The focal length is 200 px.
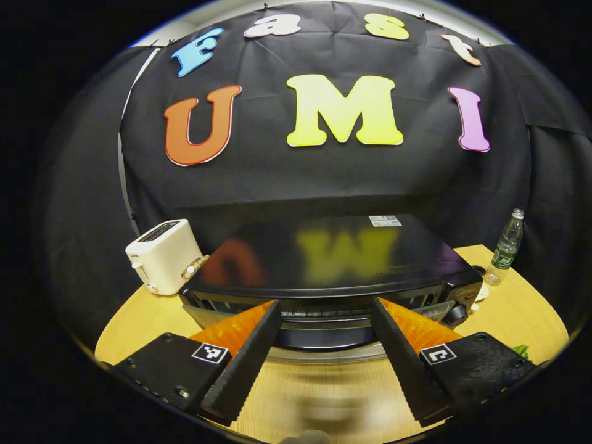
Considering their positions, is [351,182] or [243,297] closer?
[243,297]

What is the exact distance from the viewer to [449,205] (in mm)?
490

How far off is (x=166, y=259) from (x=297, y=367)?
38.1cm

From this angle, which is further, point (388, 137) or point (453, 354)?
point (388, 137)

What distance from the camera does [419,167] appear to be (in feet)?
1.548

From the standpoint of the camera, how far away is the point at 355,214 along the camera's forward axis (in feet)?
1.744

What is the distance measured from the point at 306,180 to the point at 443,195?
0.428 m

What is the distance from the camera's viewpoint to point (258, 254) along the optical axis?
22.7cm

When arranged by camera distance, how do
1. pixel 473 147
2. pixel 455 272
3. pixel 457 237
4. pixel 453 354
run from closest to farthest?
1. pixel 453 354
2. pixel 455 272
3. pixel 473 147
4. pixel 457 237

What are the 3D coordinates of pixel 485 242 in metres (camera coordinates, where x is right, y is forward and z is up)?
(0.747, 0.507, -0.087)

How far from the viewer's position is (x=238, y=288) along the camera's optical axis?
0.166 meters

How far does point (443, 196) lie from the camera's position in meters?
0.485

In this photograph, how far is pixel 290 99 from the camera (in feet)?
1.534

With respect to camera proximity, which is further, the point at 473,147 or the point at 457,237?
the point at 457,237

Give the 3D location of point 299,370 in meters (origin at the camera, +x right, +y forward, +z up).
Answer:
(-0.009, 0.212, -0.249)

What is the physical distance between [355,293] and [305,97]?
57.0 centimetres

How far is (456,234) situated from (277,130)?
70.1cm

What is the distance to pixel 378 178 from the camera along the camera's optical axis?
499mm

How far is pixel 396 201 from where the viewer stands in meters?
0.508

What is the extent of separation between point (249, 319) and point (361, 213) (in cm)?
47.7

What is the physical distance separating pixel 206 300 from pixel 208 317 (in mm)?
22

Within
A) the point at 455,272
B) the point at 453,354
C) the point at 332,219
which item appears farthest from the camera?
the point at 332,219

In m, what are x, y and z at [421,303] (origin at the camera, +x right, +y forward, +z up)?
(0.113, 0.141, -0.087)
